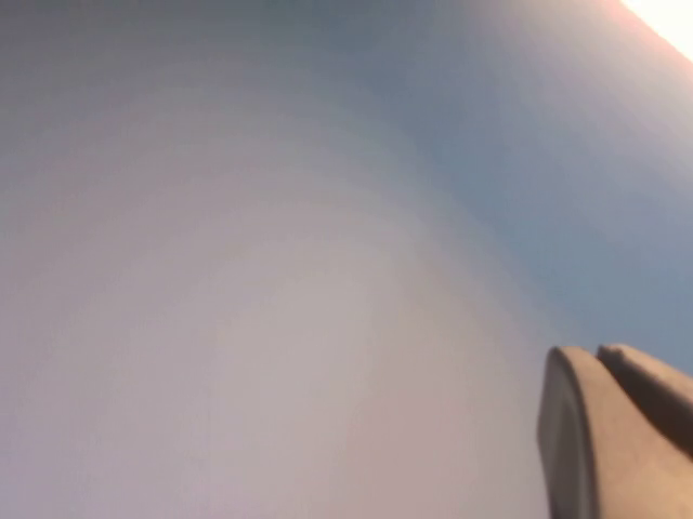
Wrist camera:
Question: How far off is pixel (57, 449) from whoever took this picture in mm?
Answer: 775 millimetres.

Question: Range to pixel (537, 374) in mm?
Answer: 865 millimetres.

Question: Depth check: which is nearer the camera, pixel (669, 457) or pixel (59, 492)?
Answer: Pixel (669, 457).

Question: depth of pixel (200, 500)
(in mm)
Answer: 776 millimetres.

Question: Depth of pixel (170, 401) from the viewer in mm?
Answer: 801 millimetres.

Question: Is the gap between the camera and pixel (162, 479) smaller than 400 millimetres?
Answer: No.

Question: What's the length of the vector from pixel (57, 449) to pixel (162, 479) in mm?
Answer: 128 millimetres.

